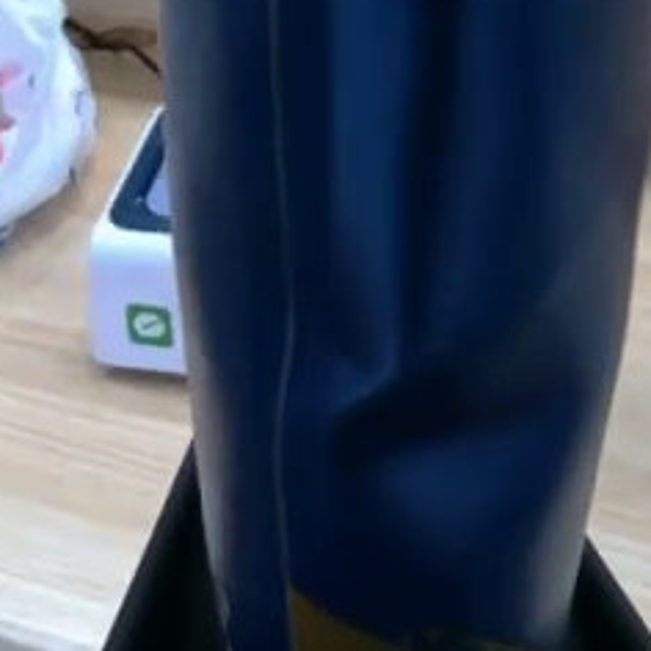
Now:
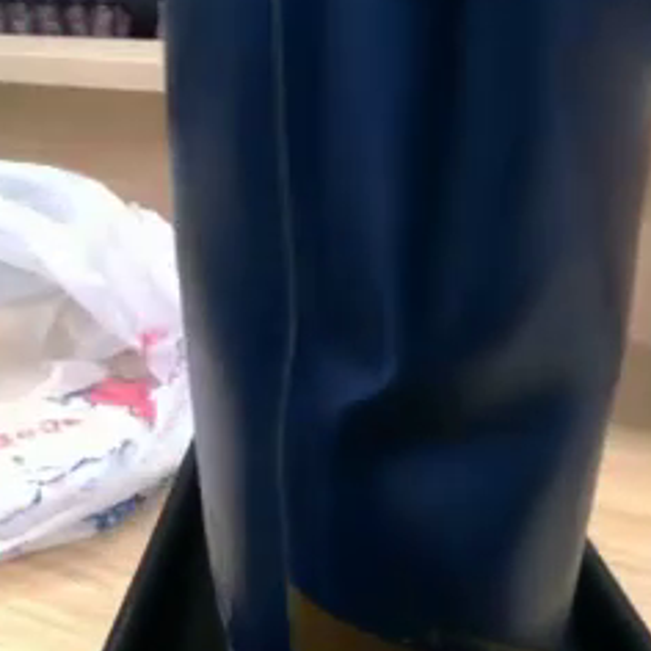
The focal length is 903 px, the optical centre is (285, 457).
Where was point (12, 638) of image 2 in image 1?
out of view
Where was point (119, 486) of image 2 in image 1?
out of view
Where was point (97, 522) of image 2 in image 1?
out of view
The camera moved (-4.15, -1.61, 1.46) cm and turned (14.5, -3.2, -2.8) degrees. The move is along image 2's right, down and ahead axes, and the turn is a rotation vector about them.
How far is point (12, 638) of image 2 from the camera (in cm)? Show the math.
In image 1: out of view, so can't triangulate
Estimated depth ≈ 36.0 cm
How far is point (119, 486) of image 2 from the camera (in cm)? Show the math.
In image 1: out of view, so can't triangulate
Estimated depth ≈ 41.2 cm
